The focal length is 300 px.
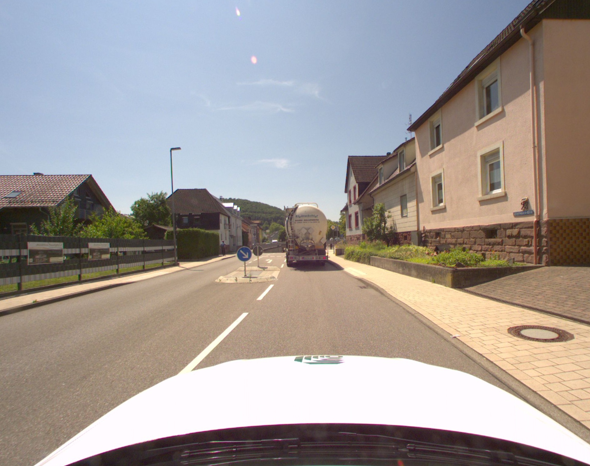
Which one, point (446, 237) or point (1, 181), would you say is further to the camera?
point (1, 181)

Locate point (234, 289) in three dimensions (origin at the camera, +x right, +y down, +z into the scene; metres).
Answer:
(-1.93, 1.84, 9.86)

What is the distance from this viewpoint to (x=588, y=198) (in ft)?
26.6

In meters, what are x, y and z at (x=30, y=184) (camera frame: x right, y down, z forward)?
(-26.14, -4.71, 31.76)

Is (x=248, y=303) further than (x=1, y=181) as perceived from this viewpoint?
No

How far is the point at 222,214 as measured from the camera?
53.7 meters

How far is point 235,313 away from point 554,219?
9044 mm

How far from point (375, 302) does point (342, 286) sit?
2.72 m

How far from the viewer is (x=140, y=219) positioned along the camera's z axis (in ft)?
125

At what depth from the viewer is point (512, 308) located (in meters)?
5.41

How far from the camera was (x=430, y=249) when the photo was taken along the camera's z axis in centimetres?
1357

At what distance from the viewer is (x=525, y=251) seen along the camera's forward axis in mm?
8810

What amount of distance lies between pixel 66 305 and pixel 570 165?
1431 centimetres

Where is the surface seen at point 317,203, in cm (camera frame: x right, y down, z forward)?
(138, -173, 1761)

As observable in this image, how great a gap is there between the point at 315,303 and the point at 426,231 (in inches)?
420

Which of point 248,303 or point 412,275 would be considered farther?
point 412,275

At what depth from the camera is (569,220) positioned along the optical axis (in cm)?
801

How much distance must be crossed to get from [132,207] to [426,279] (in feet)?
123

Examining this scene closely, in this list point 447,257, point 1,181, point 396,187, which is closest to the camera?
point 447,257

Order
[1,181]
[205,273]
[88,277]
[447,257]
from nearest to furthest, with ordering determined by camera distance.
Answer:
[447,257] → [88,277] → [205,273] → [1,181]

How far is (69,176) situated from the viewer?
33.2 m

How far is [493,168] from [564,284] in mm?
6101

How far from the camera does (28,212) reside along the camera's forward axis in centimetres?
2902
